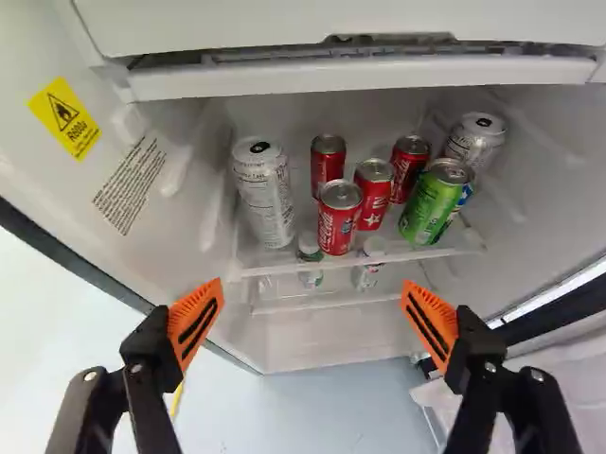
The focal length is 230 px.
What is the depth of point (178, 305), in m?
0.140
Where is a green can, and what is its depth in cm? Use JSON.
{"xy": [434, 202], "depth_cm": 28.4}
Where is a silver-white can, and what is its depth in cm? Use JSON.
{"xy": [475, 140], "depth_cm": 27.2}
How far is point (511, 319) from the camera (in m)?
0.328
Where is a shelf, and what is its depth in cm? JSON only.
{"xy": [359, 259], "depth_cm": 34.1}
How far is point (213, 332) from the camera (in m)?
0.281
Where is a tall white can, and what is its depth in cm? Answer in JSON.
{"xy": [264, 194], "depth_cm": 26.6}
